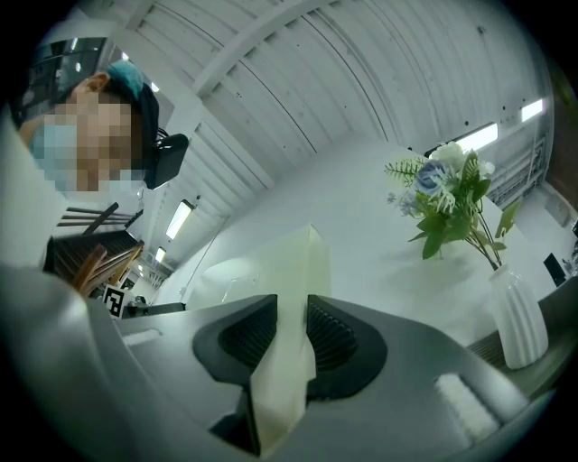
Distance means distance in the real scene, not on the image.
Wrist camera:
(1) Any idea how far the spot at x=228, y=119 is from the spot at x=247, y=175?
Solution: I get 0.67 m.
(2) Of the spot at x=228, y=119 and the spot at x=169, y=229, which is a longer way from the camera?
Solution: The spot at x=169, y=229 is further.
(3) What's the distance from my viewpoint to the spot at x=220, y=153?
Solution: Close to 1.41 m.
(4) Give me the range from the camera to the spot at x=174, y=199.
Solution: 1.87 m.
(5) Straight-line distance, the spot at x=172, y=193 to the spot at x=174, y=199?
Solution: Straight line: 0.12 m.
